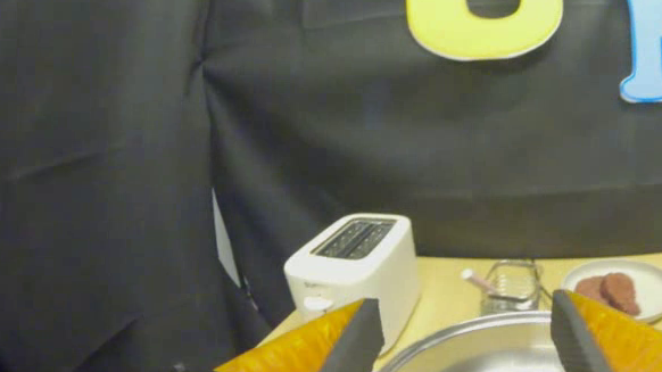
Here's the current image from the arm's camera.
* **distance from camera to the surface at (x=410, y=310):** 0.579 m
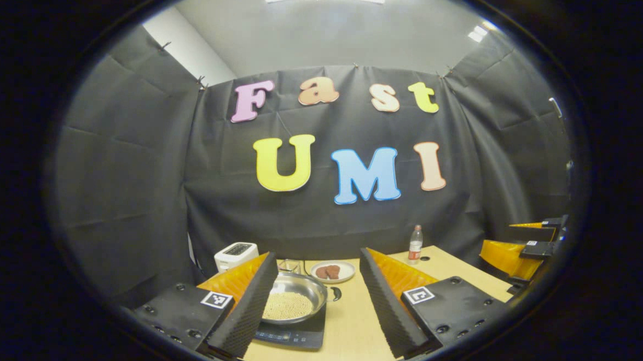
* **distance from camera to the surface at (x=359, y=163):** 0.935 m
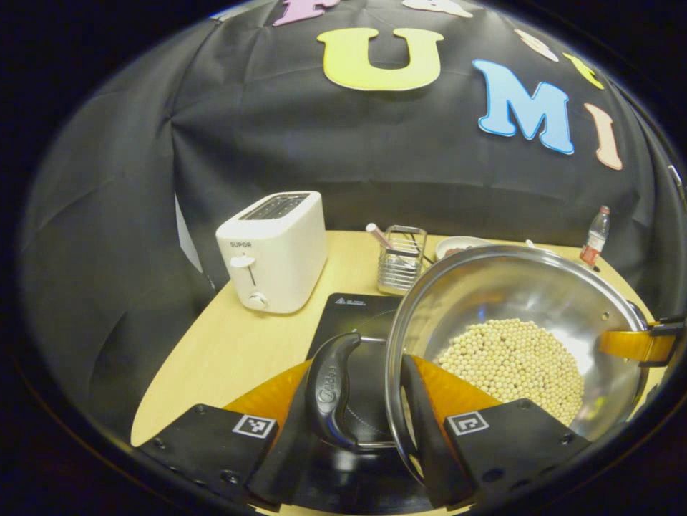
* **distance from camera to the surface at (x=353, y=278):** 0.483 m
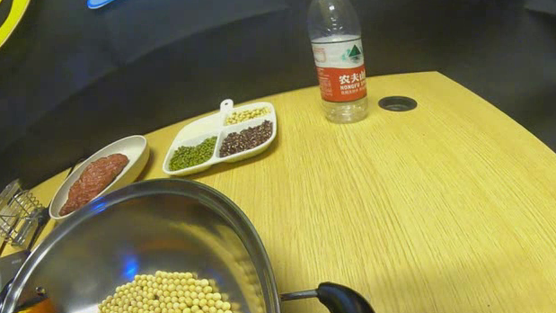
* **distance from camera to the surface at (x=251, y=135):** 0.376 m
